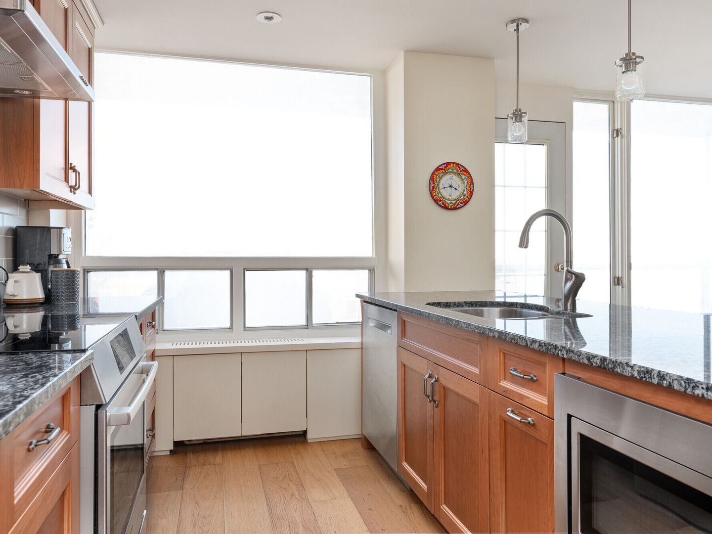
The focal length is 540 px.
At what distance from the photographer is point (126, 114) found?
10.5 ft

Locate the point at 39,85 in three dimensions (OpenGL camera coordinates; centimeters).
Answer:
(-104, 60, -176)

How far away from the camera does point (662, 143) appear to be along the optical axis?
414cm

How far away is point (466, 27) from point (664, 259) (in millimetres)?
2473

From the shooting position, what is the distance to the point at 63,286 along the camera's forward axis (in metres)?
2.32

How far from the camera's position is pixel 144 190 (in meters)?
3.23

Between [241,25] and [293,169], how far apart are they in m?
0.91

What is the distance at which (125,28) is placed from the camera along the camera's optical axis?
2.92m

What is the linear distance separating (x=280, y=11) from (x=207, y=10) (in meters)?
0.37

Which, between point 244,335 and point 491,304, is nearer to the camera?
point 491,304

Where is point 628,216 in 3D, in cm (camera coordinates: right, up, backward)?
(207, 38, -406)

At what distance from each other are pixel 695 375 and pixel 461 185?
8.51ft

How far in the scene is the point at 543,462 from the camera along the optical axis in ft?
4.57

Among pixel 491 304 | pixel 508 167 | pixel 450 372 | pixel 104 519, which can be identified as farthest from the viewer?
pixel 508 167

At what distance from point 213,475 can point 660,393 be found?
7.52 feet

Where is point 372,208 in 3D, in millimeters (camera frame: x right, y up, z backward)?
(108, 390, -3602)

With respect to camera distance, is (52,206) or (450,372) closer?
(450,372)

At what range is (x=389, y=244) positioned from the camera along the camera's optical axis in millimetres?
3574

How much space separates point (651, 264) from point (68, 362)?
4171 mm

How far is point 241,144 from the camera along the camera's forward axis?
11.1ft

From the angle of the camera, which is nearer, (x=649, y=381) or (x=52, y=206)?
(x=649, y=381)

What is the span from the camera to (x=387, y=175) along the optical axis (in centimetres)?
359

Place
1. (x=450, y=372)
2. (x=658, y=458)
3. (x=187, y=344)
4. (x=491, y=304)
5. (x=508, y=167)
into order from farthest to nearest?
(x=508, y=167) → (x=187, y=344) → (x=491, y=304) → (x=450, y=372) → (x=658, y=458)
